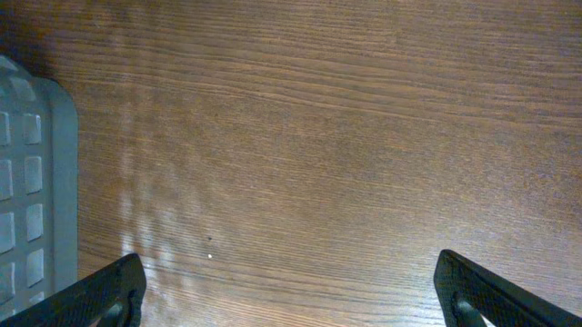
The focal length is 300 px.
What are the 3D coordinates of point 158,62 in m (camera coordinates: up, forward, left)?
(0.085, 0.245, 0.112)

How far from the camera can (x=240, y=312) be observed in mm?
260

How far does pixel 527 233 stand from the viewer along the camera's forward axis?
0.216 meters

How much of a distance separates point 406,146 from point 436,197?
45 mm

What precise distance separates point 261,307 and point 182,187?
12.5cm

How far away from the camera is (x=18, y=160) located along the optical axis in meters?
0.202

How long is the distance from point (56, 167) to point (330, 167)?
0.222 m

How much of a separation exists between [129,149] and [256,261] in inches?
5.84

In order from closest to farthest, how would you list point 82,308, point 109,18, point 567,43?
point 82,308, point 567,43, point 109,18

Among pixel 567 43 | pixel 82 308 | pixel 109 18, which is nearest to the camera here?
pixel 82 308

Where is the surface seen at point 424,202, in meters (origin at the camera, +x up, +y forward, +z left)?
(-0.029, 0.225, -0.101)

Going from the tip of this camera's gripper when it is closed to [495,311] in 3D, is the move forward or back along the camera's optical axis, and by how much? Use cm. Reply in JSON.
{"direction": "back", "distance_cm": 2.7}

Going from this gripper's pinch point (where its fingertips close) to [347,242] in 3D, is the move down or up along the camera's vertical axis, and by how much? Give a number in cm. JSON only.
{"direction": "down", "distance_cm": 2.9}

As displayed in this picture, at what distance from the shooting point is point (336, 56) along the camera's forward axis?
0.731 feet

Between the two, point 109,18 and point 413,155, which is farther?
point 109,18

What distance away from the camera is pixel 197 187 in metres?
0.252

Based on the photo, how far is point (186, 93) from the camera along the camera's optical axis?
0.244 meters

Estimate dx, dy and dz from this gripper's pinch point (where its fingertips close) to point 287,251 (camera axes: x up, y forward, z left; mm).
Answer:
(-39, 151, 3)

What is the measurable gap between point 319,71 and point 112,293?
194 mm

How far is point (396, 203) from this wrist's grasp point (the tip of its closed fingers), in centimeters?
15.6

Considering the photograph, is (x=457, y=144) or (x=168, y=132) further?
(x=168, y=132)

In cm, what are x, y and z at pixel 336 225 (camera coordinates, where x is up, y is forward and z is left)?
(-5.0, 23.8, -3.5)

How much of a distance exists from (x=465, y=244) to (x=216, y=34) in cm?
25.4

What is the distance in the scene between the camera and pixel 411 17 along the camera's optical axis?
21.2 centimetres

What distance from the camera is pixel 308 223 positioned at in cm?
24.1

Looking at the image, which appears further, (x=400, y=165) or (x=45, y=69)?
(x=45, y=69)

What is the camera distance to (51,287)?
24.0 centimetres
